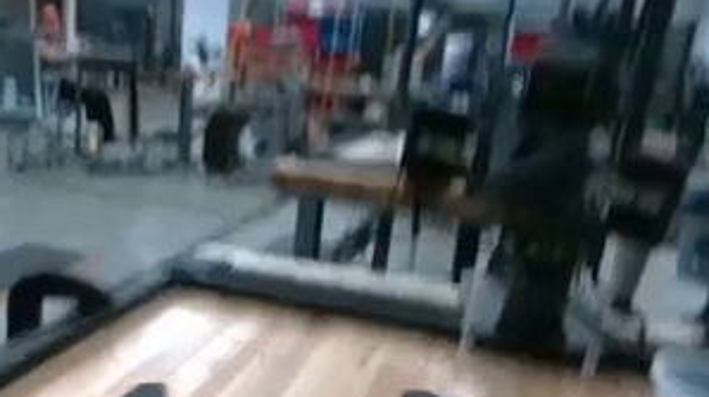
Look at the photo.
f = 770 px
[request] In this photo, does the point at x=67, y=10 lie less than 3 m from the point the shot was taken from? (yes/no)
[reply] No
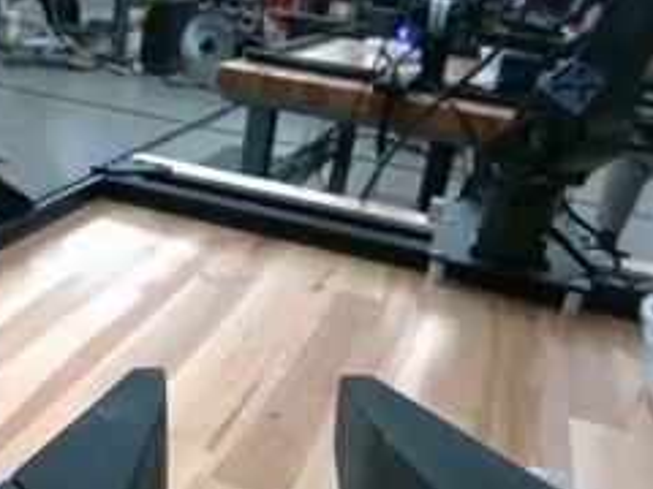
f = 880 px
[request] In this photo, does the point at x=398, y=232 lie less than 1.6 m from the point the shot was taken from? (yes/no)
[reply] Yes
